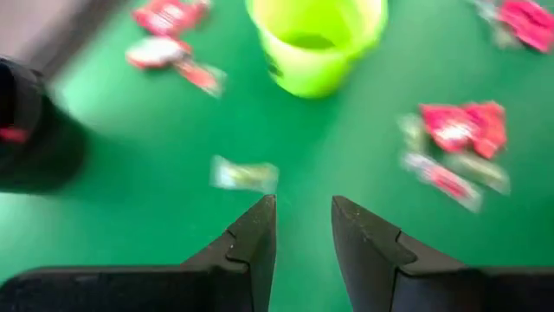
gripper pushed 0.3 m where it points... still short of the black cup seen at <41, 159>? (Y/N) N.
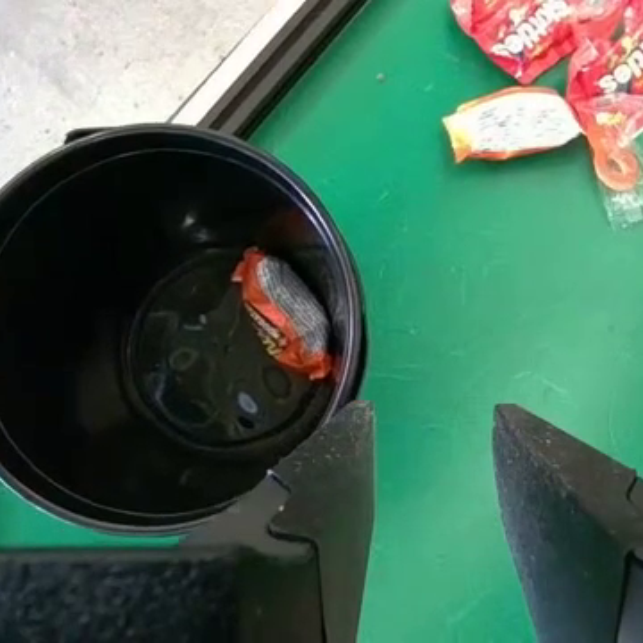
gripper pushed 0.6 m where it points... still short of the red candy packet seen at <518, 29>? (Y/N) N.
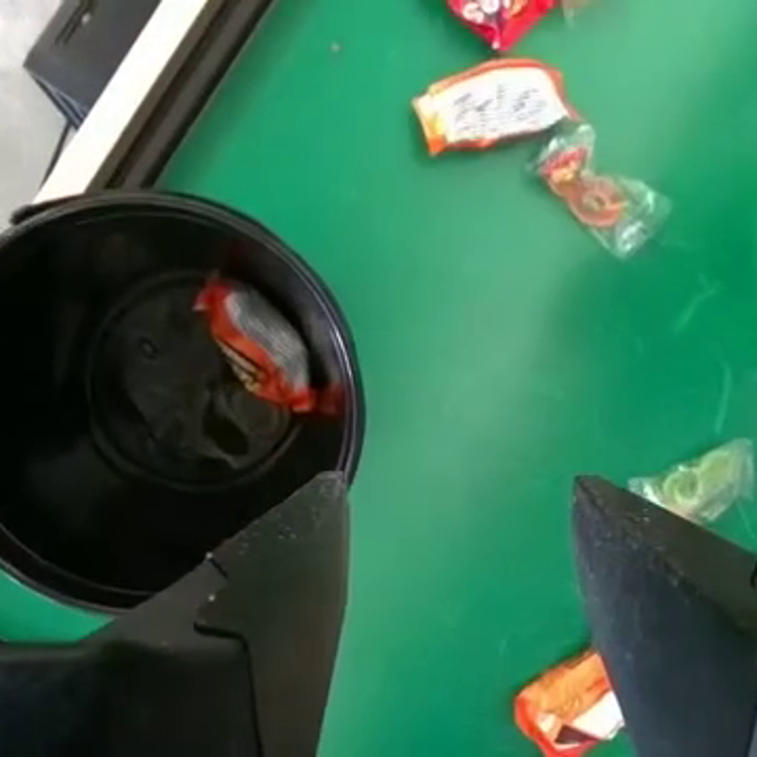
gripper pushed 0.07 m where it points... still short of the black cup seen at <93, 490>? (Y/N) Y.
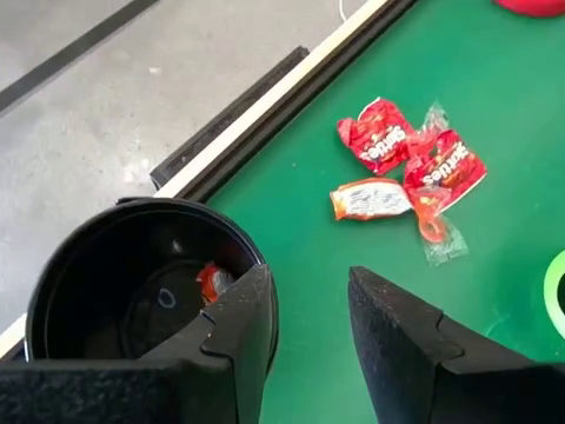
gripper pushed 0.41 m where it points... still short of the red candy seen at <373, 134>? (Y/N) N.
